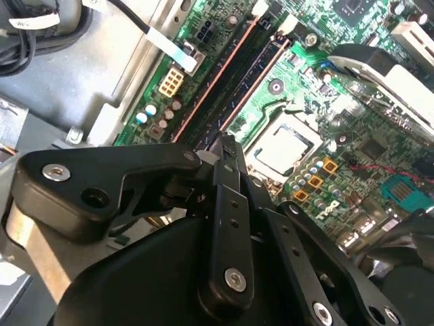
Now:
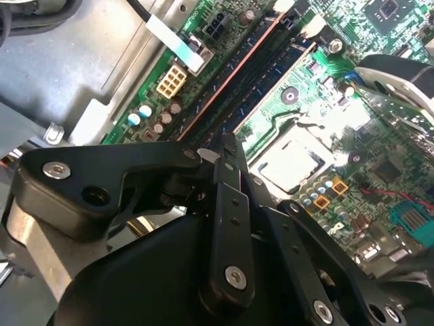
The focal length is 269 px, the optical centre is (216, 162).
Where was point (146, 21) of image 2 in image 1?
[146, 33]
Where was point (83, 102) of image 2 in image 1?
[97, 107]
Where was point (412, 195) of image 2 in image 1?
[399, 169]
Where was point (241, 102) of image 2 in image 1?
[233, 96]
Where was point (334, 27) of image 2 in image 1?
[308, 23]
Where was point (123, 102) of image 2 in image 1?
[131, 104]
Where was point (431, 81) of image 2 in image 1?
[383, 62]
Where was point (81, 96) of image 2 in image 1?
[95, 102]
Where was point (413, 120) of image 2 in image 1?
[377, 97]
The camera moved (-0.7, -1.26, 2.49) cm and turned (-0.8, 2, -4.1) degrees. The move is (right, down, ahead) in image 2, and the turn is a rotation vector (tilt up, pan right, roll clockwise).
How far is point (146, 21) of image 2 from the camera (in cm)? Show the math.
Match in image 1: (146, 33)
Lens distortion: small
With the camera's turn undone = (146, 33) rotated by (0.8, -2, 4.1) degrees = (145, 22)
Disparity in x = 145 - 146 = -1 px, too small to triangulate
Depth by eye ≈ 14.4 cm
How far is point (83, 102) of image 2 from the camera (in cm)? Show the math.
Match in image 1: (97, 107)
Lens distortion: small
With the camera's turn undone = (97, 107) rotated by (0.8, -2, 4.1) degrees = (90, 93)
Disparity in y = 93 - 102 = -9 px, too small to triangulate
Depth by eye ≈ 19.3 cm
